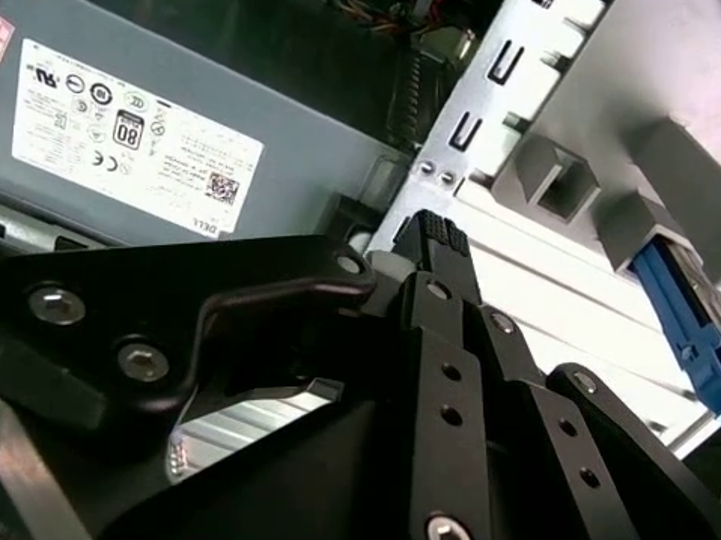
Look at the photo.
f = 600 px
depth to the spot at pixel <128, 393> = 6.9 centimeters
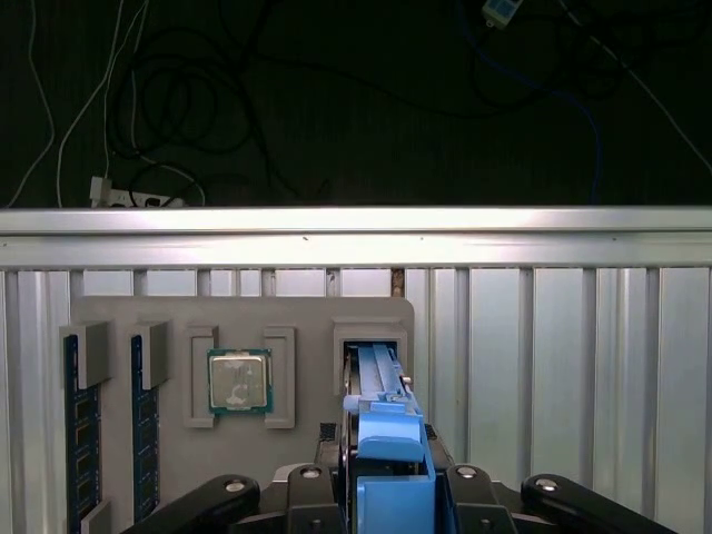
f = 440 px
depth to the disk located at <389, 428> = 12.8 centimeters
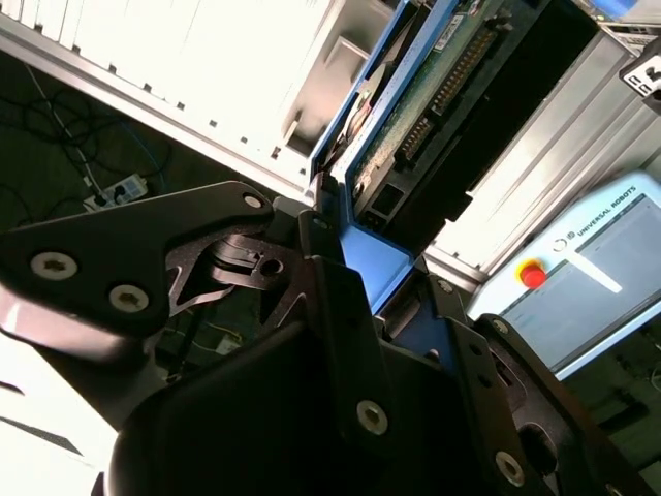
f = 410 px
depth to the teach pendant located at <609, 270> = 53.8 centimeters
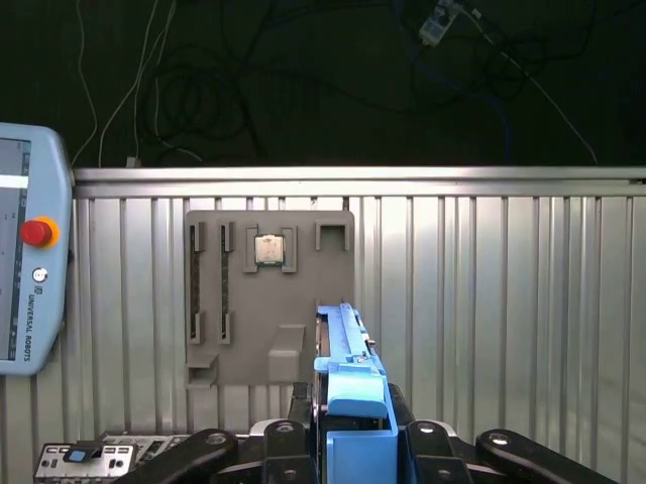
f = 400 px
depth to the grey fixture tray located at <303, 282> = 49.1 centimeters
